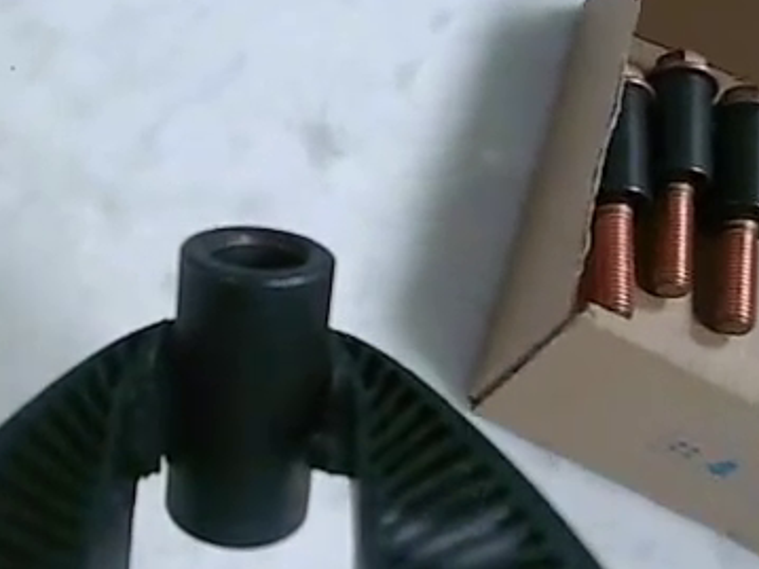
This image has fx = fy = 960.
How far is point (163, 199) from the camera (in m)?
0.23
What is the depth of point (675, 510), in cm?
20.1
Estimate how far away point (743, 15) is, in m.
0.25
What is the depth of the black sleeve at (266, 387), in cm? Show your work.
Physical size ≈ 2.0 cm
Edges: (169, 386), (327, 389)
Apparent size = √((327 − 169)² + (389 − 386)²) = 158 px
Depth = focal length × physical size / apparent size = 960 × 2.0 / 158 = 12.2 cm
